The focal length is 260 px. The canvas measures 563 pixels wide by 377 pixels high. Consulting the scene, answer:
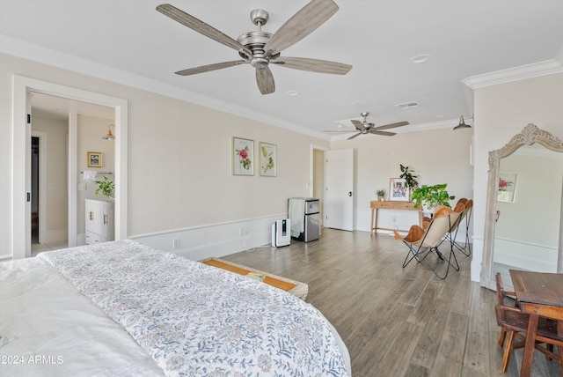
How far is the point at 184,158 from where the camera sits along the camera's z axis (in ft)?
12.4

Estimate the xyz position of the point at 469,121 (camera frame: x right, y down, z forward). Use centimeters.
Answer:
(375, -133, 524)

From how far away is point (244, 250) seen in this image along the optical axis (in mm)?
4676

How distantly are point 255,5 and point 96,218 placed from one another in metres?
3.84

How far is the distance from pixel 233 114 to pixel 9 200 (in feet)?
9.91

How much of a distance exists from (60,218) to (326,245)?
5.21 metres

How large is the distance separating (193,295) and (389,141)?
609 centimetres

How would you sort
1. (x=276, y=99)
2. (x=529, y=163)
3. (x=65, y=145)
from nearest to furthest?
(x=529, y=163)
(x=276, y=99)
(x=65, y=145)

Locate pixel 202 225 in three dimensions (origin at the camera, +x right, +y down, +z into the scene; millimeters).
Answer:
(-1210, 575, 4035)

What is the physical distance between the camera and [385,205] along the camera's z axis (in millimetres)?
6020

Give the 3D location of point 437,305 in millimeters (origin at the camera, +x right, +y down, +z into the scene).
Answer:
(1583, 1182, 2662)

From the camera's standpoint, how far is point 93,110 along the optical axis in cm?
443

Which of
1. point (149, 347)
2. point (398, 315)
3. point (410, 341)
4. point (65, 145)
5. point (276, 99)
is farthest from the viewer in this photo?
point (65, 145)

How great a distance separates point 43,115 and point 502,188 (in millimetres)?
7298

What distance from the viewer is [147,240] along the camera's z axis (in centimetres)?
340

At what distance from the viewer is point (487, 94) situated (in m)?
3.24

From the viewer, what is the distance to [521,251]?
295 cm

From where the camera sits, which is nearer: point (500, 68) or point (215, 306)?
point (215, 306)

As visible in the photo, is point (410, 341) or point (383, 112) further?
point (383, 112)

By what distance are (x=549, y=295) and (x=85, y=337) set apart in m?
2.33

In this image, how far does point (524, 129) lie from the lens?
2.88 meters

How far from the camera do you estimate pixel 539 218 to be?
2830mm

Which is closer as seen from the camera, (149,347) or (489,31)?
(149,347)
